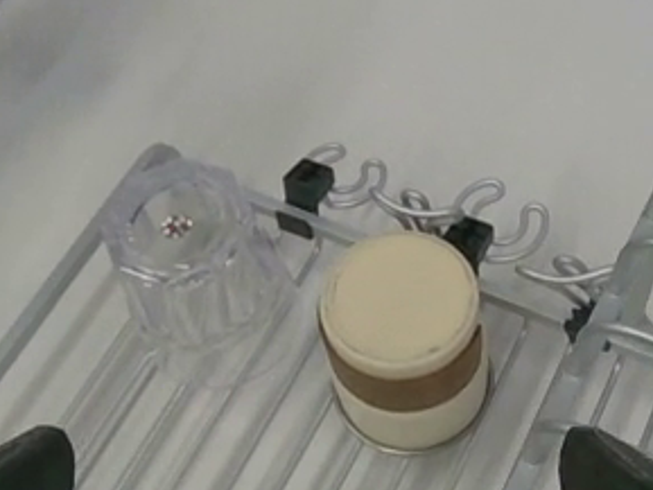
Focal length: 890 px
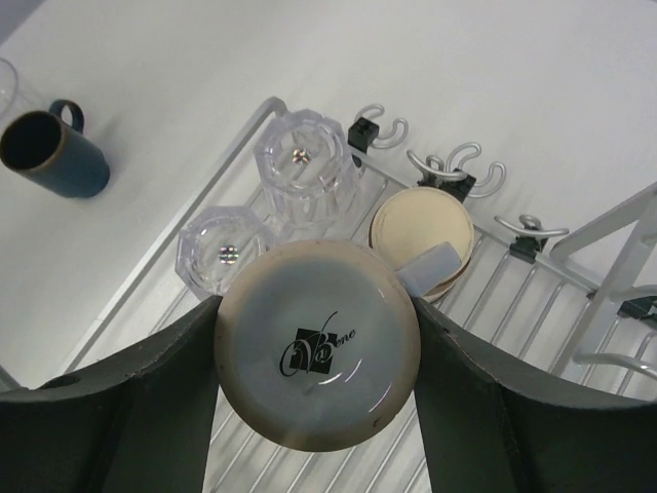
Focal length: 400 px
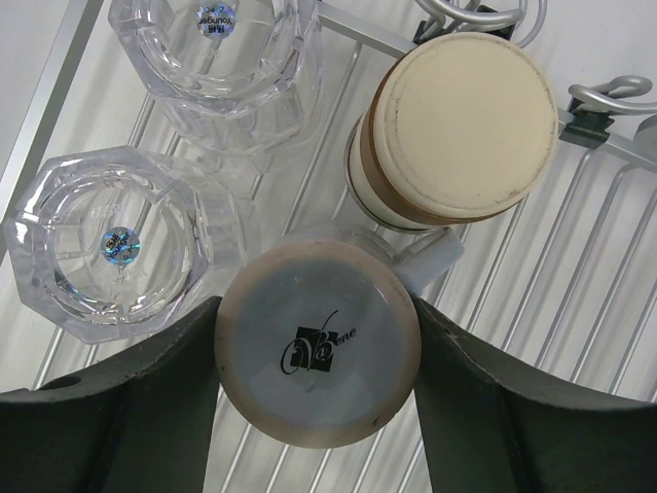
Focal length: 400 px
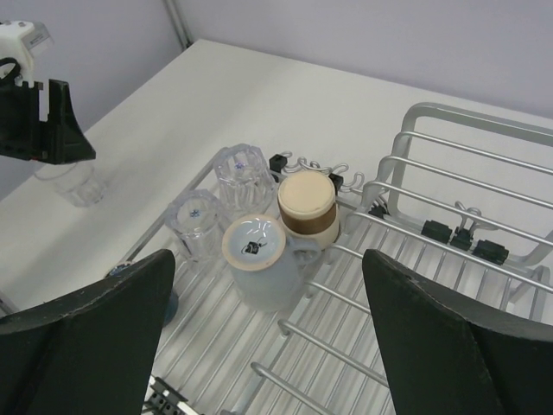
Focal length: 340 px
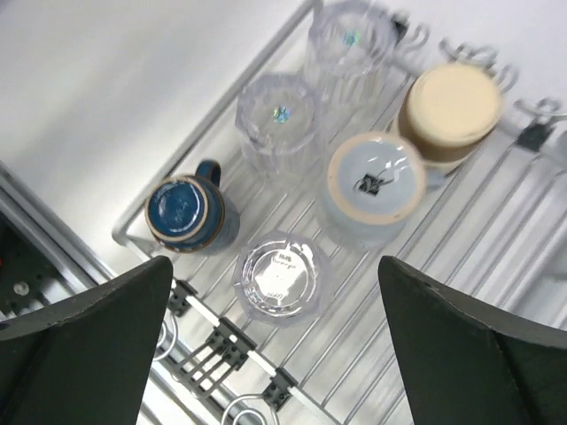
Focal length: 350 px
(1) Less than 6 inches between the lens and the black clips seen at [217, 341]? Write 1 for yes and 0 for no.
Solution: 0
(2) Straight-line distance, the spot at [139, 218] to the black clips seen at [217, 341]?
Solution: The spot at [139, 218] and the black clips seen at [217, 341] are 6.9 inches apart.
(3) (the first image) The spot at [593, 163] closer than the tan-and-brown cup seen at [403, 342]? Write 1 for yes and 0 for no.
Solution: 0
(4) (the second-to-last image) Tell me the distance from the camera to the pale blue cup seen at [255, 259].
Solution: The depth of the pale blue cup seen at [255, 259] is 13.2 inches.
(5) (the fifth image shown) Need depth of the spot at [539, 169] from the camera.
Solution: The camera is separated from the spot at [539, 169] by 13.7 inches.
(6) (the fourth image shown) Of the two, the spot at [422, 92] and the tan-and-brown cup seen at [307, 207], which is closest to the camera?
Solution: Comparing the spot at [422, 92] and the tan-and-brown cup seen at [307, 207], the smaller distance from the camera belongs to the tan-and-brown cup seen at [307, 207].
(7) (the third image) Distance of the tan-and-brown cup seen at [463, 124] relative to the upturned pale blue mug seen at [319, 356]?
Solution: The distance from the upturned pale blue mug seen at [319, 356] to the tan-and-brown cup seen at [463, 124] is 3.6 inches.
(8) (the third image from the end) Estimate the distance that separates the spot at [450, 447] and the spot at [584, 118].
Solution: A straight line from the spot at [450, 447] to the spot at [584, 118] would be 7.1 inches long.
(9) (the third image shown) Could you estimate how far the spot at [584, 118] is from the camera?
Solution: Measured from the camera, the spot at [584, 118] is 7.8 inches away.
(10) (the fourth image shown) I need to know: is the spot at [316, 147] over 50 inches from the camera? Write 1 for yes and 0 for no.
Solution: 0
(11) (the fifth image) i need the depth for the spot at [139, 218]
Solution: The distance between the lens and the spot at [139, 218] is 15.6 inches.
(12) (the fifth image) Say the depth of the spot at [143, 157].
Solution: Measured from the camera, the spot at [143, 157] is 16.2 inches away.
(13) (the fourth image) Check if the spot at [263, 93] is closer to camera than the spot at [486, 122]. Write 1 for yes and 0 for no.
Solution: 0
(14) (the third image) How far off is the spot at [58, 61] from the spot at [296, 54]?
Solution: The spot at [296, 54] and the spot at [58, 61] sit about 4.2 inches from each other.
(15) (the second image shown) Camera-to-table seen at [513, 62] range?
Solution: Seen from the camera, the table seen at [513, 62] lies at a depth of 16.7 inches.
